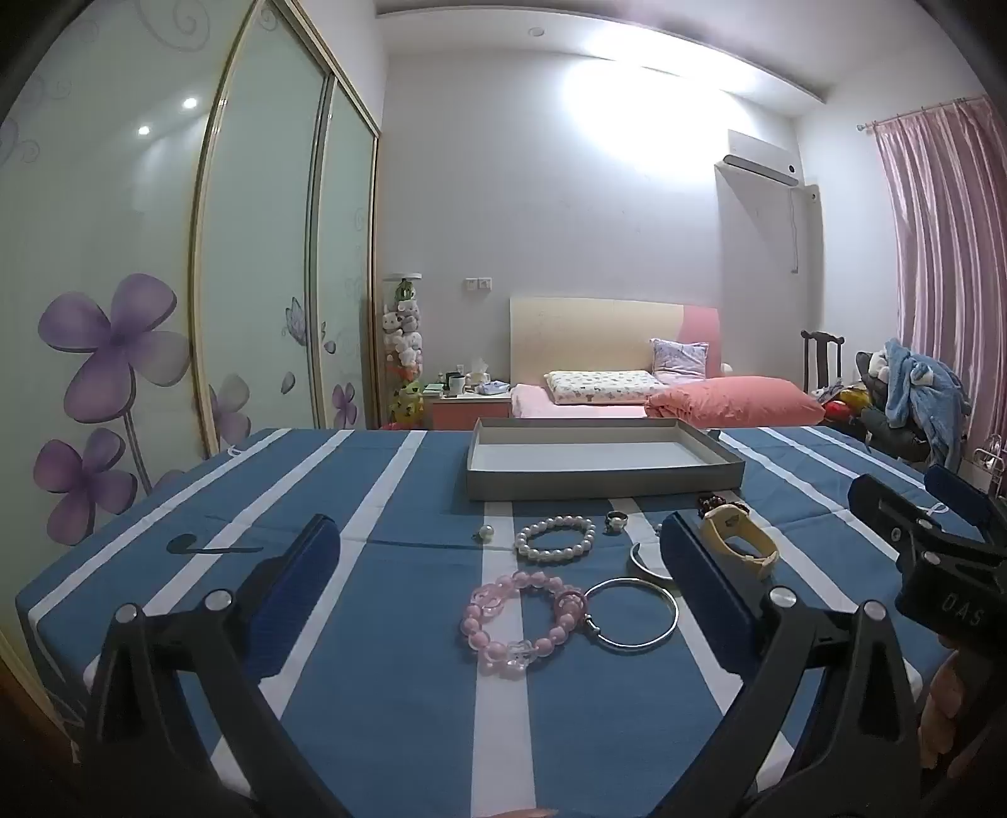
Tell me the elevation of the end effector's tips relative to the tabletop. To bring its tips level with the tabletop, the hand must descend 12.4 cm.
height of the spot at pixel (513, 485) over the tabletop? The spot at pixel (513, 485) is 1.9 cm above the tabletop.
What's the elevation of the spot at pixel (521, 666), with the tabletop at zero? Measured up from the tabletop, the spot at pixel (521, 666) is at 0.0 cm.
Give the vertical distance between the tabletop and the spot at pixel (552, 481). Measured up from the tabletop, the spot at pixel (552, 481) is at 2.4 cm.
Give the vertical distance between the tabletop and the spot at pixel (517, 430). Relative to the tabletop, the height of the spot at pixel (517, 430) is 1.8 cm.
